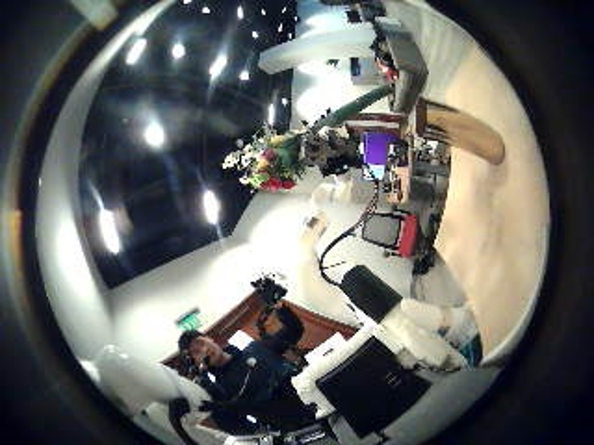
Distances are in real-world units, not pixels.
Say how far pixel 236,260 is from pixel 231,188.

62.3 inches

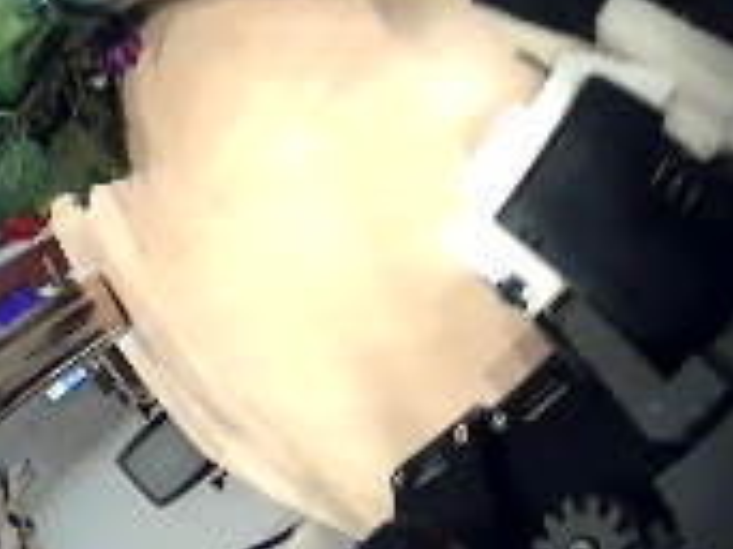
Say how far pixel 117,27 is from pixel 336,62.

5.2 inches

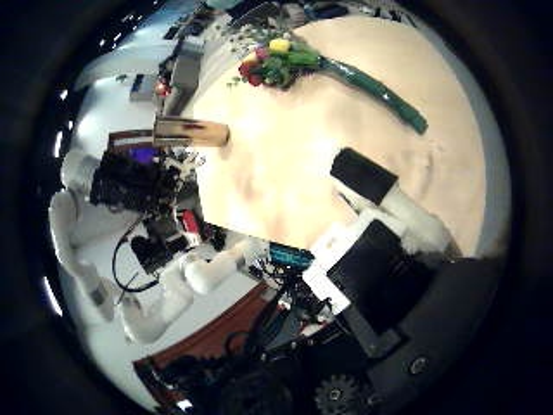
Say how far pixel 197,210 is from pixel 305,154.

91.8 inches

